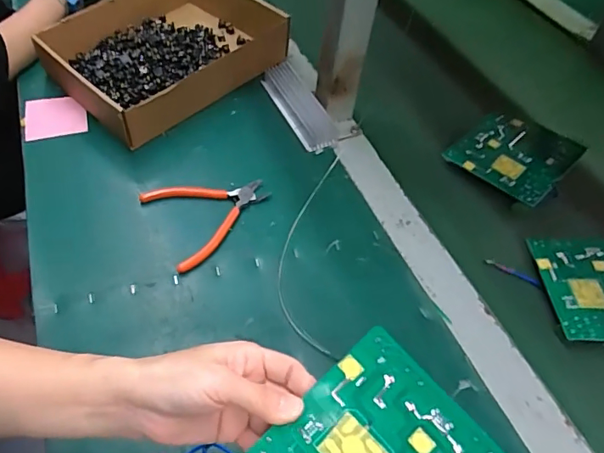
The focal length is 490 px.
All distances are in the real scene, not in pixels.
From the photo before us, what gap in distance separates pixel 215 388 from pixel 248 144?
0.422 m

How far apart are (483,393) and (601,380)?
129mm

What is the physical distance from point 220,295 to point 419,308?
19.9cm

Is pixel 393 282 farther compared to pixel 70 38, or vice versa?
pixel 70 38

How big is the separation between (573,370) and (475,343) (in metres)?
0.103

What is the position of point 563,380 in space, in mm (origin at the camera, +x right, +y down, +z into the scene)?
(248, 149, 543)

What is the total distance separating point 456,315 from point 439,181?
17.9cm

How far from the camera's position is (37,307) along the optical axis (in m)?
0.476

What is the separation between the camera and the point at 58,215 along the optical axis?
0.557m

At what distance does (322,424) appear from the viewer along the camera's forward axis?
0.290 metres

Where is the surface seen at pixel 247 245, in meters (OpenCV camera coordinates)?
(-0.063, 0.021, 0.556)

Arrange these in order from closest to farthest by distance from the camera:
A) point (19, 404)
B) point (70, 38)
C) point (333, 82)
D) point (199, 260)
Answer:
point (19, 404)
point (199, 260)
point (333, 82)
point (70, 38)

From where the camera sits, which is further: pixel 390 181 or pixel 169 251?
pixel 390 181

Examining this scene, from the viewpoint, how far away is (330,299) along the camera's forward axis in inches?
20.69

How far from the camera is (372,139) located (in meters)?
0.665

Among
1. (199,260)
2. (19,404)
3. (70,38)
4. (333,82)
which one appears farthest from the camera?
(70,38)

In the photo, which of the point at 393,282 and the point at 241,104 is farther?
the point at 241,104

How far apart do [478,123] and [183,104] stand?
1.238 ft

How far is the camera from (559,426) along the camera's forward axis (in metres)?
0.473

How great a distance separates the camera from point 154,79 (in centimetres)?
66.6

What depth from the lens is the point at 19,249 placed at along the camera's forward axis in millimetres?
1526

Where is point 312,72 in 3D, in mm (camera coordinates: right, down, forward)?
(13, -228, 741)

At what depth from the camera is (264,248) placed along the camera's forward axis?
0.558 metres
